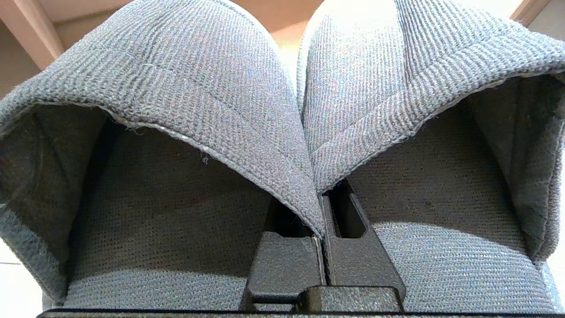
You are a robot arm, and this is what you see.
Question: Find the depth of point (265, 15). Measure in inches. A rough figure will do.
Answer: 44

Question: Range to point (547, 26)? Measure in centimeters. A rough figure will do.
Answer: 87

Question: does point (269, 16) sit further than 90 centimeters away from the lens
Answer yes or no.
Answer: Yes.

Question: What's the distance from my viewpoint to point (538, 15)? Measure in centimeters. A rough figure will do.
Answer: 88

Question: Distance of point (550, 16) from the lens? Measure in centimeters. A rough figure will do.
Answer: 87

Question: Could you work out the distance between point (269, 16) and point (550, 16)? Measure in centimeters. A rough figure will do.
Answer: 92

